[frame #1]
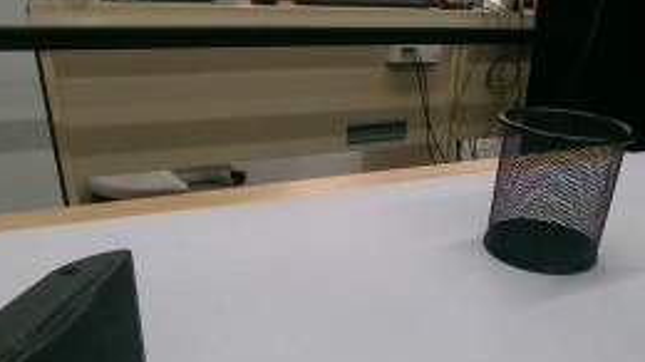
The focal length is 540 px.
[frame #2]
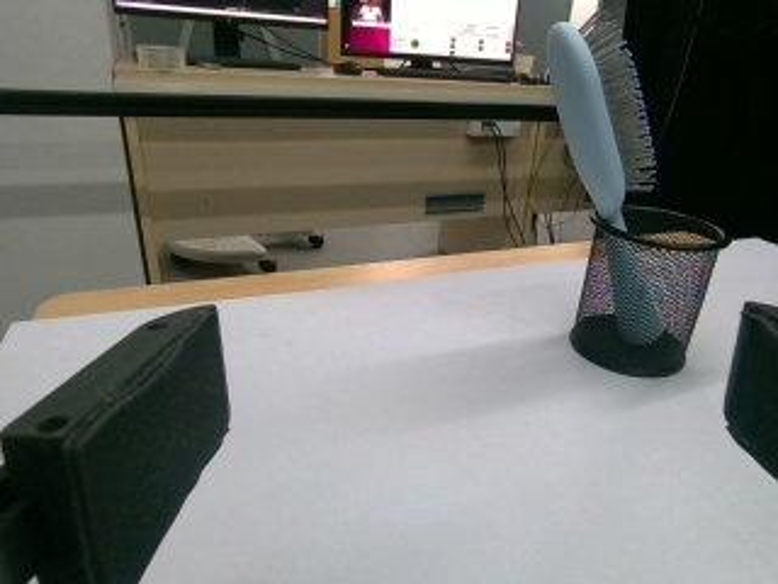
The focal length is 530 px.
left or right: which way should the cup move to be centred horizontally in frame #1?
Left
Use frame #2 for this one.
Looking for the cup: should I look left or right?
Right
